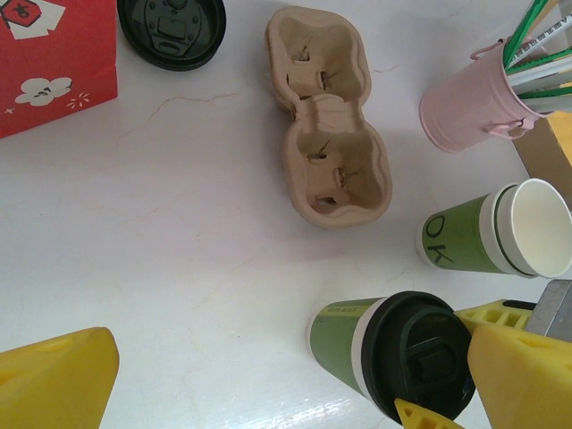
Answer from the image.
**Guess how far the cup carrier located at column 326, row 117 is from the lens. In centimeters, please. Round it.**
About 32 centimeters from the camera.

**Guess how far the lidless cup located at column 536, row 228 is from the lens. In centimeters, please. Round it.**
About 32 centimeters from the camera.

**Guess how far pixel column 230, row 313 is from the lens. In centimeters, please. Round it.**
About 31 centimeters from the camera.

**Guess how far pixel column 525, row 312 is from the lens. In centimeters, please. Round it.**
About 21 centimeters from the camera.

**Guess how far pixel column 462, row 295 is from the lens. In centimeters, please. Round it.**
About 42 centimeters from the camera.

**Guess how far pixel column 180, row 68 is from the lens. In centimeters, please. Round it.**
About 32 centimeters from the camera.

